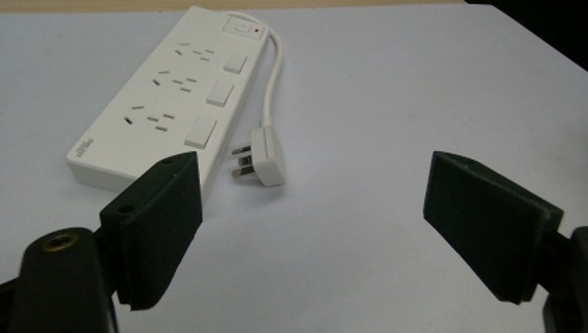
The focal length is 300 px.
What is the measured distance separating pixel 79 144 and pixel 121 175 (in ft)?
0.114

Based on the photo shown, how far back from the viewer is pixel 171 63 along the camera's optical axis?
24.9cm

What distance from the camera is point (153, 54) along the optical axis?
251 mm

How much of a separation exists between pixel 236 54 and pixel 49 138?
15.8cm

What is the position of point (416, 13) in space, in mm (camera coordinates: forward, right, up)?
(467, 191, 240)

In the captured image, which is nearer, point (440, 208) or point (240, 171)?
point (440, 208)

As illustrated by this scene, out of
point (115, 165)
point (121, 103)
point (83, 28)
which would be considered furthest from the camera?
point (83, 28)

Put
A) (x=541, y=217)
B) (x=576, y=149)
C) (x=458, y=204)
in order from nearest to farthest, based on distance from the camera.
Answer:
(x=541, y=217) < (x=458, y=204) < (x=576, y=149)

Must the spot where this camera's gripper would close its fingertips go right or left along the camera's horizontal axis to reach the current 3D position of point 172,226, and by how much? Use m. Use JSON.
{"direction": "left", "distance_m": 0.043}

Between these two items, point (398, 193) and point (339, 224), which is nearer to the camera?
point (339, 224)

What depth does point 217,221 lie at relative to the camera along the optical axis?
20.2cm

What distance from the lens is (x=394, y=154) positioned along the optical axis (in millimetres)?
273

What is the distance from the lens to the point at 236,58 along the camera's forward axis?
267 millimetres

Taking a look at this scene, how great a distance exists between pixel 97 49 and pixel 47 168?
0.134 meters

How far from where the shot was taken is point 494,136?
0.322m

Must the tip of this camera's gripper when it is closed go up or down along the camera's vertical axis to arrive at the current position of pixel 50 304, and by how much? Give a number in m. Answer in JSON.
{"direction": "down", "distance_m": 0.021}

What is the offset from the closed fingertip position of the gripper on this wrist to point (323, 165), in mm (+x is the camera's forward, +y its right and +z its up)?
(136, 14, 3)

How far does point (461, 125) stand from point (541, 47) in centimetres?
32.8

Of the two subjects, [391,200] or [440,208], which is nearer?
[440,208]

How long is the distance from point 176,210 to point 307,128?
7.73 inches

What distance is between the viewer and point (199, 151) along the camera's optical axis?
0.665 feet

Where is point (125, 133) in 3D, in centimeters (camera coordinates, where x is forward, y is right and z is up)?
(20.0, -11.2, 2.2)

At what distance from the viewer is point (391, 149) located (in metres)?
0.276

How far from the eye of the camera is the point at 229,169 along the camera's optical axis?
0.744 ft

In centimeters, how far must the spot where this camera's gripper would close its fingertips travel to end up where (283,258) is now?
10.3

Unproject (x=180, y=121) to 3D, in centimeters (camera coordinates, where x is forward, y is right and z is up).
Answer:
(21.5, -8.1, 3.2)

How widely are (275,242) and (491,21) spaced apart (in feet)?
1.841
